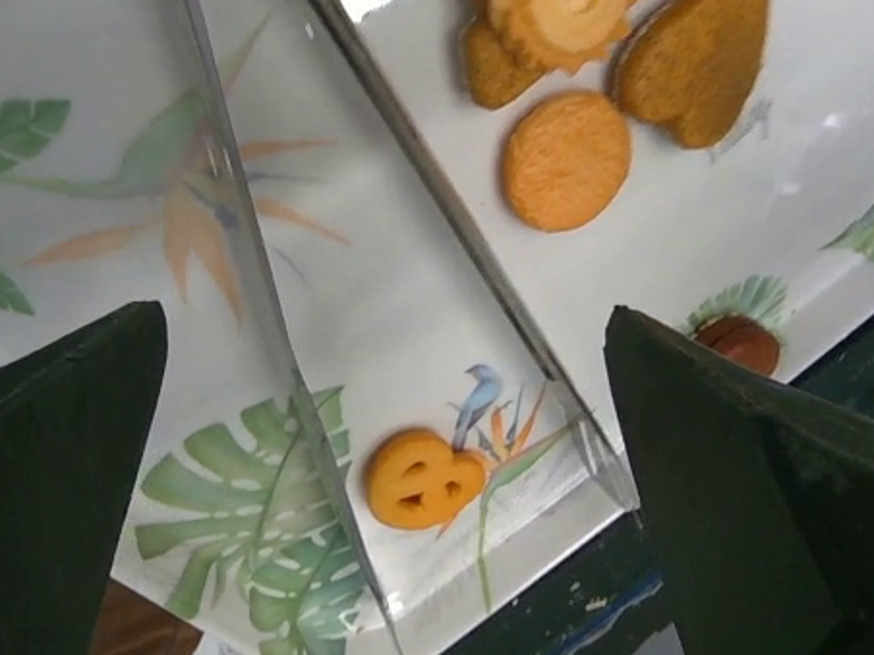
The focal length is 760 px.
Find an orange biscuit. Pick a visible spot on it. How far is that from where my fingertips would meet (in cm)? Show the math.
Where the fingertips would meet: pixel (385, 324), depth ≈ 14.9 cm
Orange biscuit: pixel (569, 149), depth ≈ 21.4 cm
Ahead = object depth − fingertip depth = 21.4 − 14.9 = 6.5 cm
Right of the fingertips ≈ 5.1 cm
Down from the fingertips ≈ -4.1 cm
Distance = √(ahead² + right² + down²) = √(6.5² + 5.1² + (-4.1)²) = 9.2 cm
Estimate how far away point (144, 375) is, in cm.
13.9
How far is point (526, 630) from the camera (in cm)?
36.9
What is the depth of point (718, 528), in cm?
9.9
